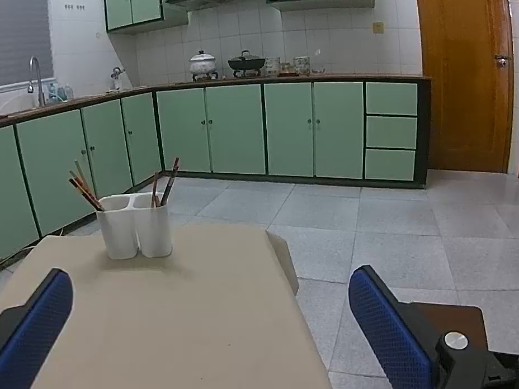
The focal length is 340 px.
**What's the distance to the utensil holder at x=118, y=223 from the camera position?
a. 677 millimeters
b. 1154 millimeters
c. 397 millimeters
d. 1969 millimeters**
a

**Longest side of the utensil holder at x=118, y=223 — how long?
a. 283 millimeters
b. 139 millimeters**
b

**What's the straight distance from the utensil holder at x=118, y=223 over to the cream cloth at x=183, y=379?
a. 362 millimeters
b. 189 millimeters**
a

